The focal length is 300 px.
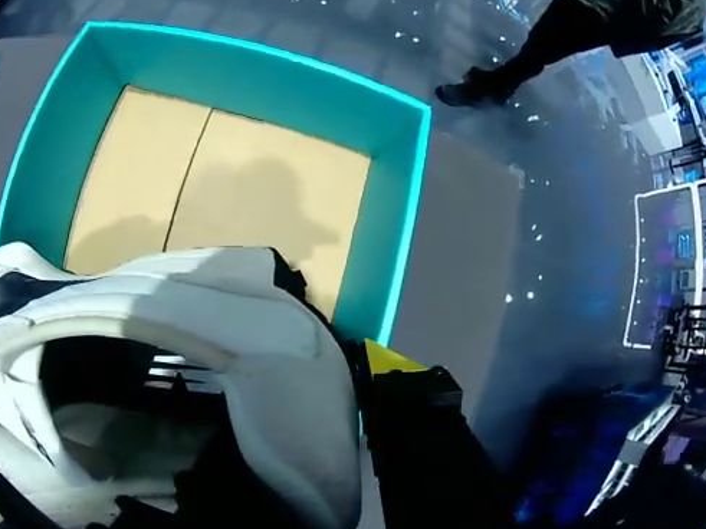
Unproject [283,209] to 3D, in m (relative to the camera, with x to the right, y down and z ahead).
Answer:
(-0.079, -0.063, 0.339)

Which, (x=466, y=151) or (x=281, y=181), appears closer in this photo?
(x=281, y=181)

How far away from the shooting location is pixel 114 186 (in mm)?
275

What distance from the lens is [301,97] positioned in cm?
26.5

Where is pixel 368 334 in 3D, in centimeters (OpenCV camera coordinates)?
(1.3, 5.8, 25.1)

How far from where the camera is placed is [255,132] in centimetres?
32.6

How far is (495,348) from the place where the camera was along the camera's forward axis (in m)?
0.446

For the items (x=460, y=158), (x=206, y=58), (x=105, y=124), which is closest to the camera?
(x=206, y=58)

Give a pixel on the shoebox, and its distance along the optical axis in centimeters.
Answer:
[410,209], 23.9 centimeters

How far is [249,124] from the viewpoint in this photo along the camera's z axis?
32.4cm

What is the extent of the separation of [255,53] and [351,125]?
0.431 feet

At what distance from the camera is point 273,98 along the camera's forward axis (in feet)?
0.904

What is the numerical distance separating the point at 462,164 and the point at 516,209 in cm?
13.3

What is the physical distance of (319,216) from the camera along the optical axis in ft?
1.156

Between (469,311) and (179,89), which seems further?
(469,311)

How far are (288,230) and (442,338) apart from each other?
256 millimetres

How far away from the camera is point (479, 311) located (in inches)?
17.03

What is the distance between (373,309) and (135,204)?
290mm

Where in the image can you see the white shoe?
(164, 324)
